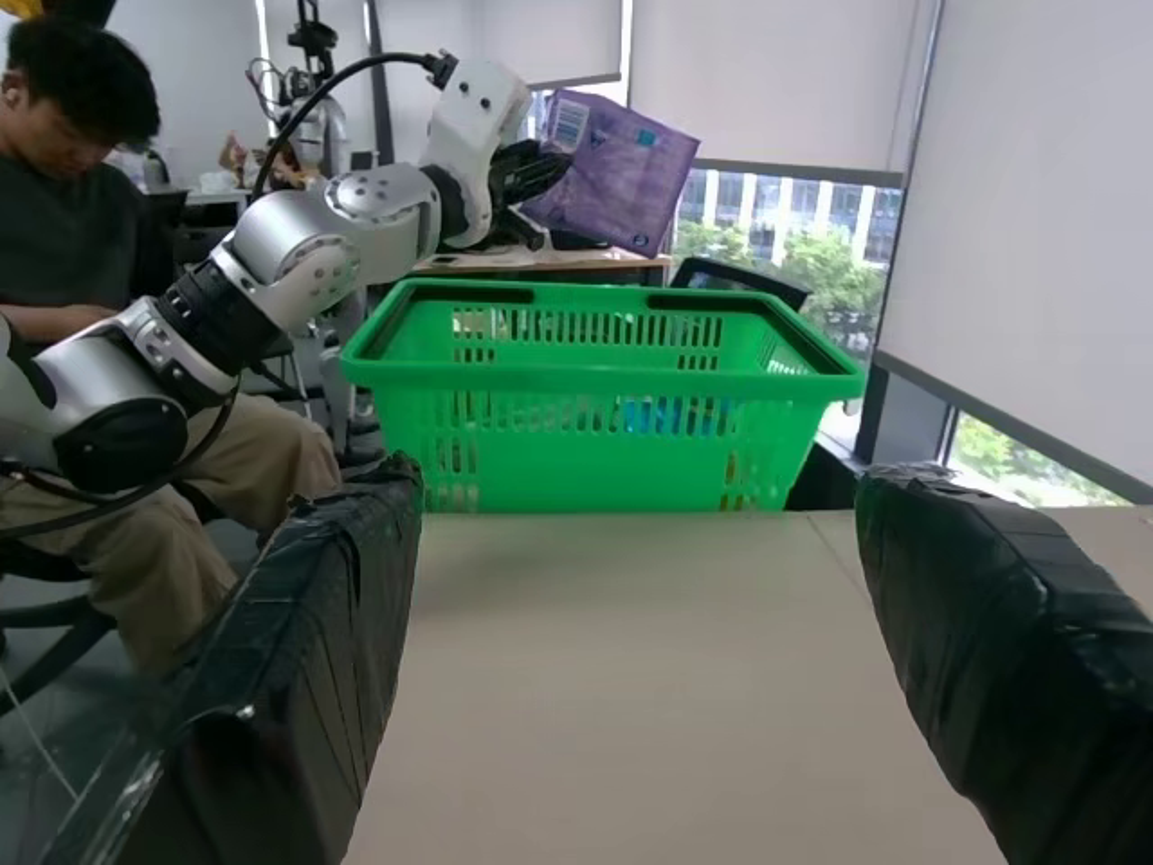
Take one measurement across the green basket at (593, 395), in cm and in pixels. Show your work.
True span: about 36.0 cm
Opposite edges: (375, 395), (858, 395)
Apparent span = 858 - 375 = 483 px
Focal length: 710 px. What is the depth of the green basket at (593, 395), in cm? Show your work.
Depth = focal length * true span / apparent span = 710 * 36.0 / 483 = 52.9 cm
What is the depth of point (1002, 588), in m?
0.068
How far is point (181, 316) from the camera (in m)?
0.360
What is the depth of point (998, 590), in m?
0.068
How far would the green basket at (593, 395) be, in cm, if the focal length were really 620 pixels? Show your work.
Depth = focal length * true span / apparent span = 620 * 36.0 / 483 = 46.2 cm
